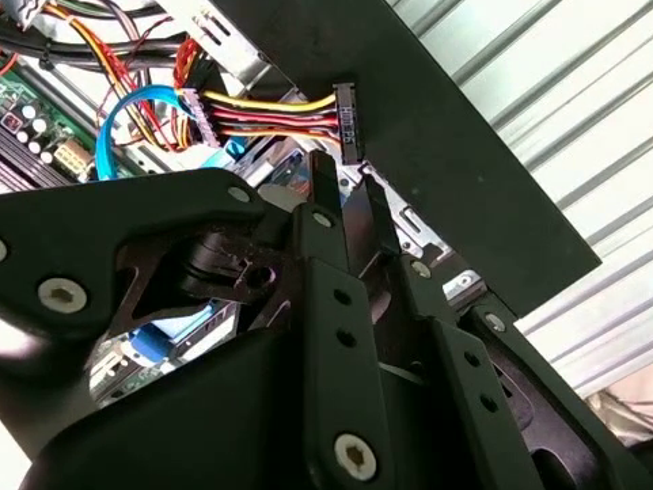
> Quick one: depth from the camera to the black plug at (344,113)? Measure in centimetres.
15.0 centimetres
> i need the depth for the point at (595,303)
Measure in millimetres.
421 millimetres
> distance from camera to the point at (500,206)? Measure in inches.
7.2 inches
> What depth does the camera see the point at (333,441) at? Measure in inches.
2.6 inches
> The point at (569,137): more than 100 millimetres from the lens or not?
Yes
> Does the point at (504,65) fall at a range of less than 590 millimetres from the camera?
Yes
